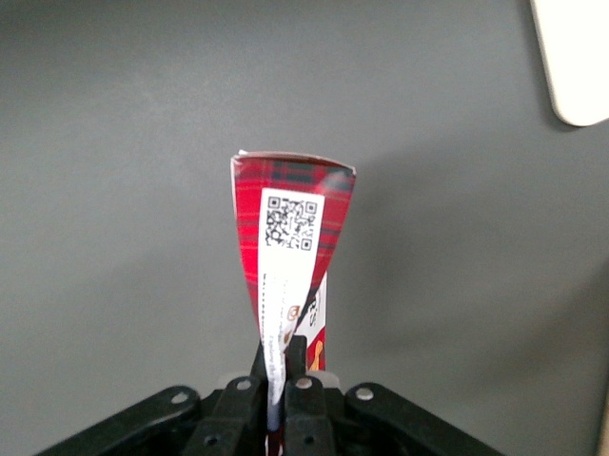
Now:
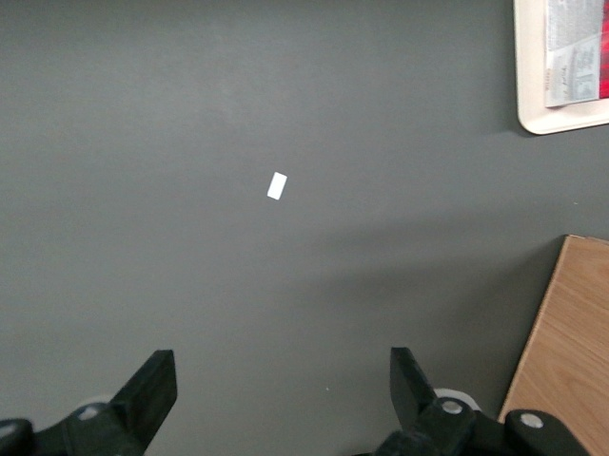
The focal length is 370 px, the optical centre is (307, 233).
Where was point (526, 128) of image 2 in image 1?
[566, 122]
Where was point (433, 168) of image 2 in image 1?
[460, 196]
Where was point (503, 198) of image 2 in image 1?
[553, 211]
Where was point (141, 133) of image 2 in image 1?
[75, 239]
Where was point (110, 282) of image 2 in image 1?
hidden
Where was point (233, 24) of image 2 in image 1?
[161, 72]
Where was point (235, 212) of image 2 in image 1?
[223, 307]
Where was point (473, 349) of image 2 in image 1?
[549, 394]
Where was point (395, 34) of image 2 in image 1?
[378, 39]
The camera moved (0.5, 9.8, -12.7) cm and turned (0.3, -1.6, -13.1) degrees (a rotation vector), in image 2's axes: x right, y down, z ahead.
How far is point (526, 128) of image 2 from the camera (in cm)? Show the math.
Same point in image 1: (566, 122)
Lens distortion: small
With the camera's turn undone = (566, 122) rotated by (-0.3, 1.6, 13.1) degrees = (600, 186)
Disparity in x = 600 − 526 = 74 px
Pixels from centre = 600 − 307 = 293 px
Depth = (focal length × move right − pixels from centre × move ahead) / disparity = (370 × 0.5 − 293 × (-12.7)) / 74 = (185 − (-3721.1)) / 74 = 3906.1 / 74 = 52.8 cm
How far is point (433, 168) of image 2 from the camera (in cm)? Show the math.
Same point in image 1: (460, 196)
Lens distortion: small
With the camera's turn undone = (460, 196) rotated by (-0.3, 1.6, 13.1) degrees = (476, 235)
Disparity in y = 235 − 168 = 67 px
Pixels from centre = 235 − 233 = 2 px
Depth = (focal length × move down − pixels from centre × move ahead) / disparity = (370 × 9.8 − 2 × (-12.7)) / 67 = (3626 − (-25.4)) / 67 = 3651.4 / 67 = 54.5 cm
